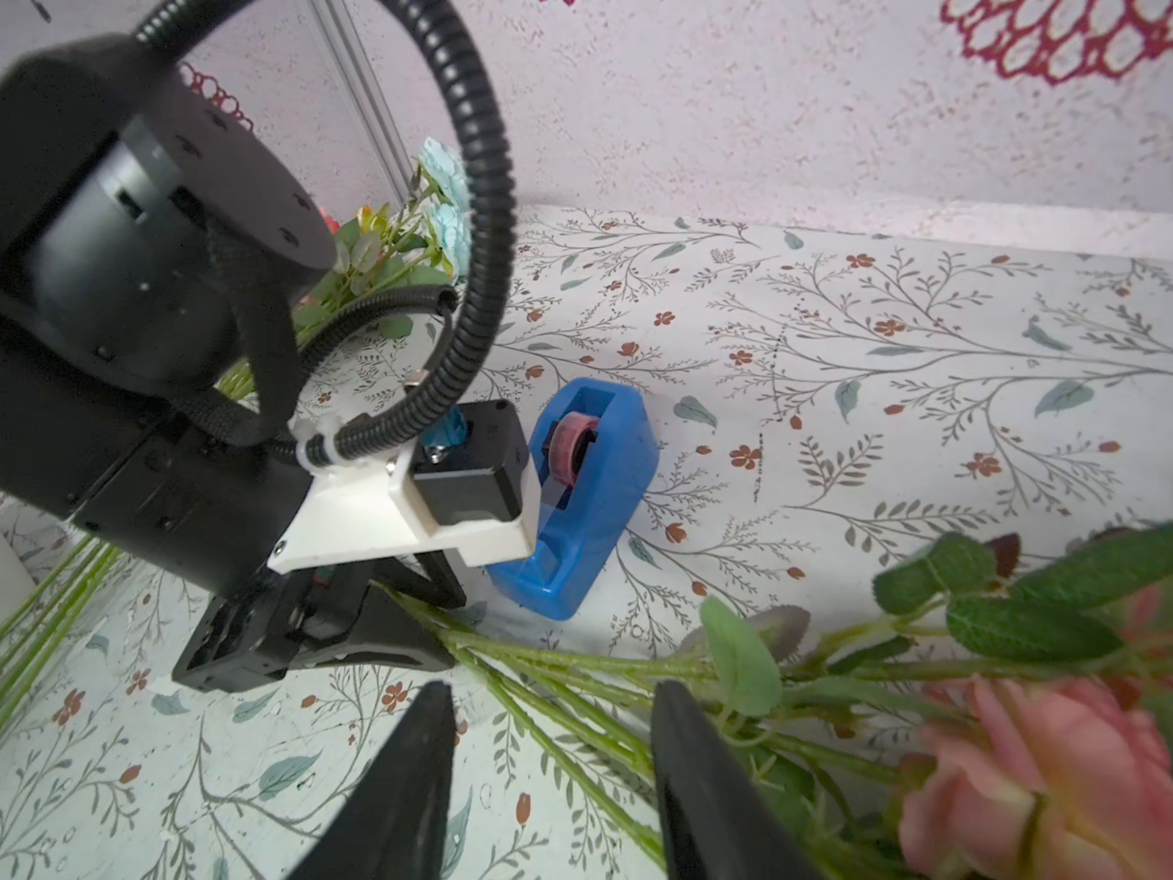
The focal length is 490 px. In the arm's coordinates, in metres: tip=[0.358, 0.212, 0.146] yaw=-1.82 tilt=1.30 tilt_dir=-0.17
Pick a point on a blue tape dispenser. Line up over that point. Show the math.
Blue tape dispenser: pixel (591, 441)
Spot straight below the gripper: (652, 850)
Offset right in the picture ≈ -0.005 m
Offset up in the picture ≈ 0.153 m
Picture right, in the arm's axes = (cos(yaw), sin(yaw)) = (cos(-1.82), sin(-1.82)) = (-0.247, -0.969)
Picture up, in the arm's axes = (-sin(yaw), cos(yaw)) = (0.969, -0.247)
Move = offset right × picture right + offset up × picture up = -0.005 × (-0.247, -0.969) + 0.153 × (0.969, -0.247) = (0.149, -0.033) m
New position = tip + move = (0.358, 0.212) + (0.149, -0.033) = (0.507, 0.179) m
Distance to move = √(0.149² + (-0.033)²) = 0.153 m
Lined up before the move (within 0.02 m)? 0.153 ≥ 0.02, so no
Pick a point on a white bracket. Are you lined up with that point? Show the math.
White bracket: pixel (361, 518)
Spot straight below the gripper: (652, 850)
Offset right in the picture ≈ -0.072 m
Offset up in the picture ≈ 0.066 m
Picture right, in the arm's axes = (cos(yaw), sin(yaw)) = (cos(-1.82), sin(-1.82)) = (-0.247, -0.969)
Picture up, in the arm's axes = (-sin(yaw), cos(yaw)) = (0.969, -0.247)
Move = offset right × picture right + offset up × picture up = -0.072 × (-0.247, -0.969) + 0.066 × (0.969, -0.247) = (0.082, 0.053) m
New position = tip + move = (0.358, 0.212) + (0.082, 0.053) = (0.440, 0.265) m
Distance to move = √(0.082² + 0.053²) = 0.098 m
Lined up (within 0.02 m)? 0.098 ≥ 0.02, so no
